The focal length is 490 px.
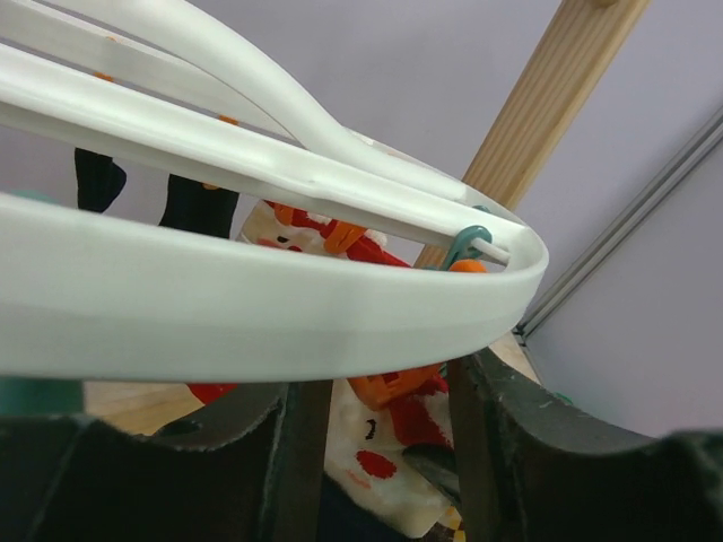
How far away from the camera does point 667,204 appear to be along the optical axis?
78.0cm

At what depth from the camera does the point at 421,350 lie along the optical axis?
10.2cm

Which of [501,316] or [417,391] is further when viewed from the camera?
[417,391]

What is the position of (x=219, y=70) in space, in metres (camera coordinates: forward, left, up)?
(0.183, 0.052, 0.074)

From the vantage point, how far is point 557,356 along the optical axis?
954 millimetres

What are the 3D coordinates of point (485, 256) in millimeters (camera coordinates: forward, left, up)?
(159, -41, 5)

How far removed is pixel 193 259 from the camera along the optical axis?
0.236 feet

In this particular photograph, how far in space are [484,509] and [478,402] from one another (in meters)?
0.020

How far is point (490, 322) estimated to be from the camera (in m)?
0.119

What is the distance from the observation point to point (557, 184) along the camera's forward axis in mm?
741

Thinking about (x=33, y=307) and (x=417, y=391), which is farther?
(x=417, y=391)

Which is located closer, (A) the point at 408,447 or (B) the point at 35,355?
(B) the point at 35,355

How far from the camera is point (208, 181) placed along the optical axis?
12.6cm

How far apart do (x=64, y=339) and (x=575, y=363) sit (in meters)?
0.971

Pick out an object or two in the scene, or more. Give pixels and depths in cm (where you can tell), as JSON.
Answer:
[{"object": "ring", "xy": [243, 317]}, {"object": "orange clip", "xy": [397, 387], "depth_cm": 15.2}]

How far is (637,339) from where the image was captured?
0.805 metres

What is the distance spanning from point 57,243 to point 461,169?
655 mm

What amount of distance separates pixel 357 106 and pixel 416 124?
82 millimetres
